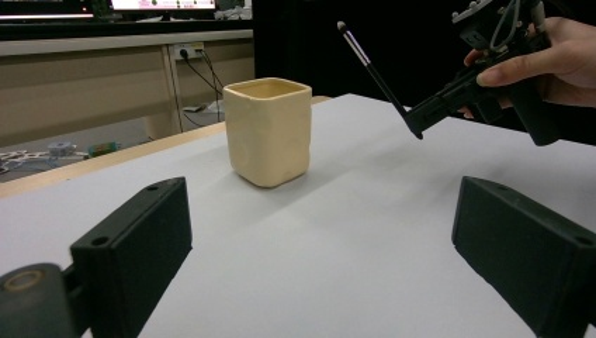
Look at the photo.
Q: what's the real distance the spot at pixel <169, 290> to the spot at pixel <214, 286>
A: My estimate is 1.4 inches.
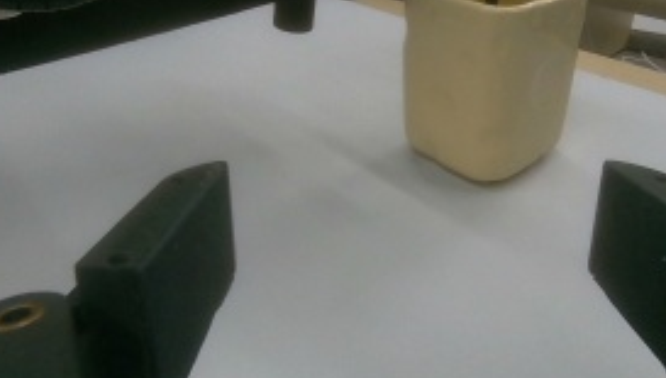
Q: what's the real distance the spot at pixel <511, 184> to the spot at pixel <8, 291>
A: My estimate is 11.2 inches.
